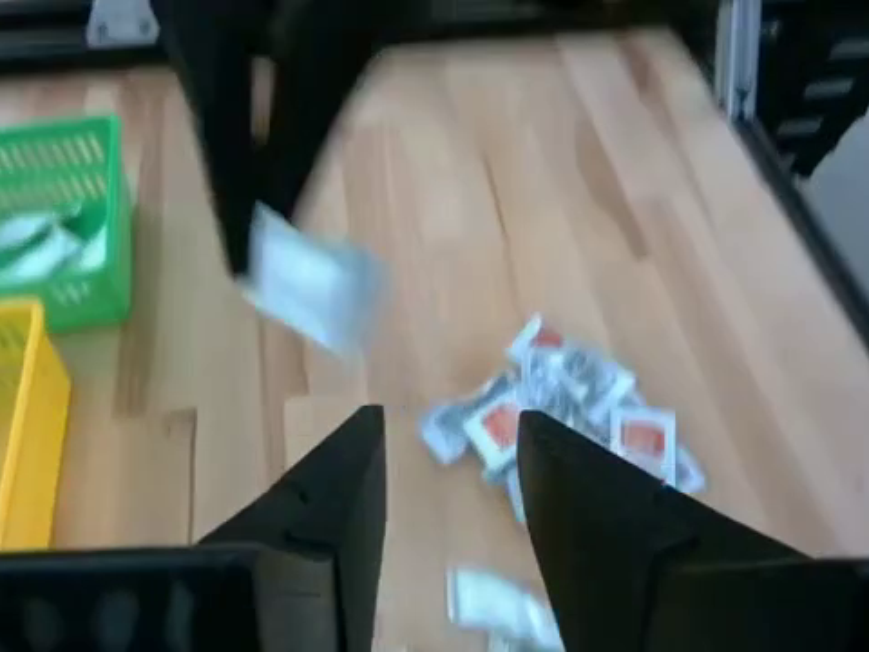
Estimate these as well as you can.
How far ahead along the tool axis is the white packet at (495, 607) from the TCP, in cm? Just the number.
9.5

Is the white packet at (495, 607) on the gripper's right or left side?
right

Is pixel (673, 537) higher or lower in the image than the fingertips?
lower

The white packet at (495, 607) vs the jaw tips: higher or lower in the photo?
lower

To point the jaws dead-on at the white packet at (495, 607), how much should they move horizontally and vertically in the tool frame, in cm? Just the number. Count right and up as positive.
[2.7, -13.8]

